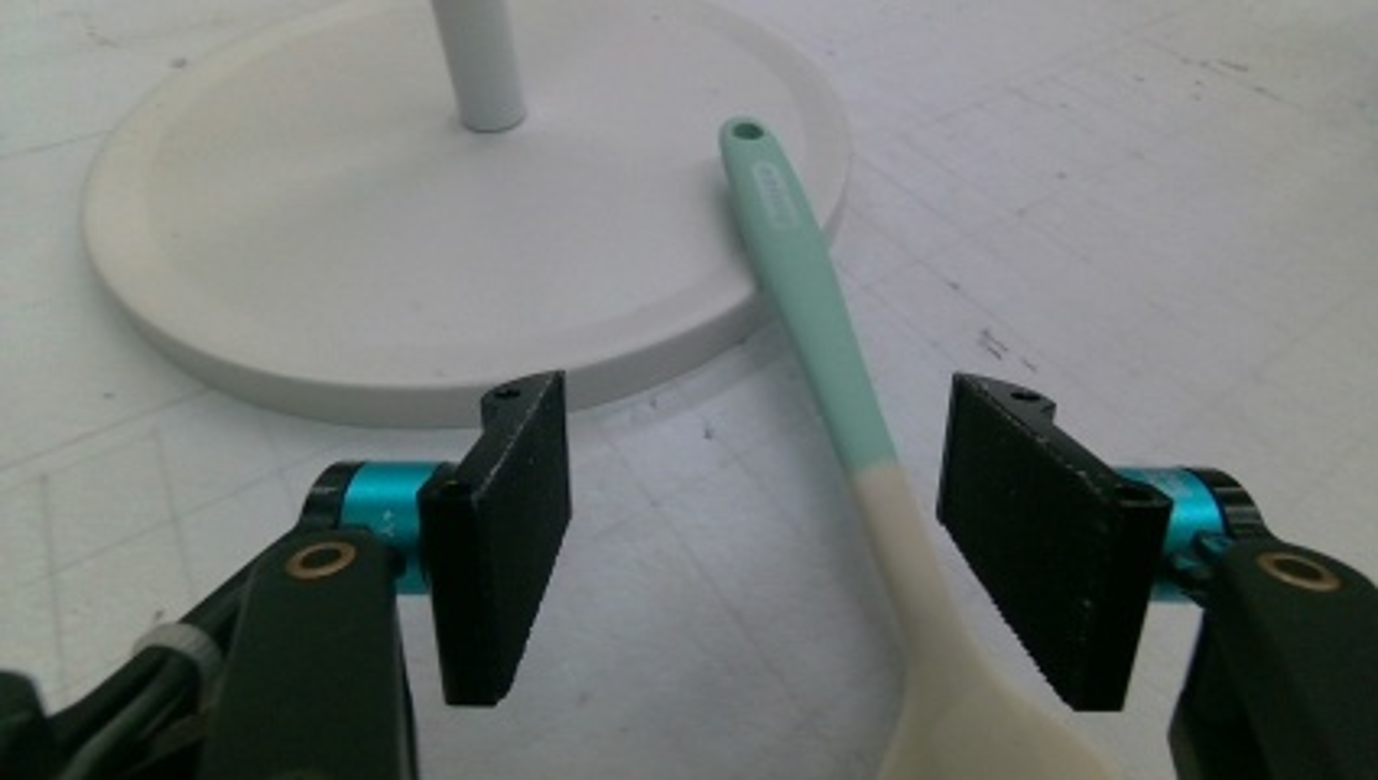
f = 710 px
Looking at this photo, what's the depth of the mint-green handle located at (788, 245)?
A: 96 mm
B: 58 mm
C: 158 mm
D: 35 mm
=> C: 158 mm
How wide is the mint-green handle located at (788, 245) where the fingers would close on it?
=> 14 mm
